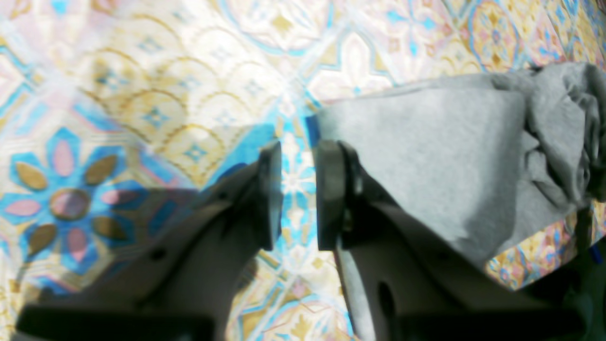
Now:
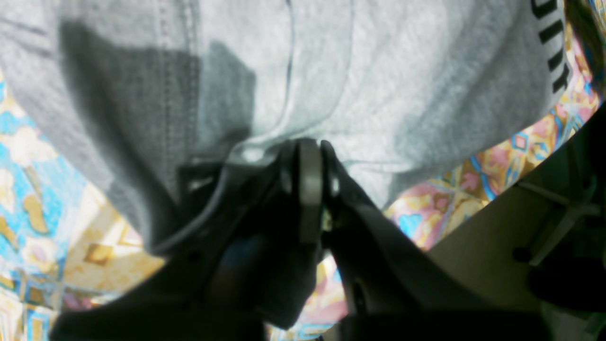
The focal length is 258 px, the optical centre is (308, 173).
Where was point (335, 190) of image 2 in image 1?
on the gripper
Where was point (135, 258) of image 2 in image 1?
[319, 280]
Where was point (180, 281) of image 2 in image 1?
on the gripper
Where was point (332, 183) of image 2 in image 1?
on the gripper
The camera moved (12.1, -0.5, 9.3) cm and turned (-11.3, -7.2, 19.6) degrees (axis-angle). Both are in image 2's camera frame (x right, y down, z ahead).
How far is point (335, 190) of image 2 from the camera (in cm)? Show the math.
In image 1: it moves with the camera, so can't triangulate
Depth ≈ 8.8 cm
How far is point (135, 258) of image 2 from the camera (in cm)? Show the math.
In image 1: (319, 280)
Lens distortion: small
Corrected for the turn = (319, 280) rotated by (11.3, 7.2, -19.6) degrees = (376, 212)
Disparity in x = 376 - 135 = 241 px
Pixels from centre = 376 - 308 = 68 px
Depth = (focal length × move right - pixels from centre × move ahead) / disparity = (258 × 12.1 - 68 × 9.3) / 241 = (3121.8 - 632.4) / 241 = 2489.4 / 241 = 10.3 cm
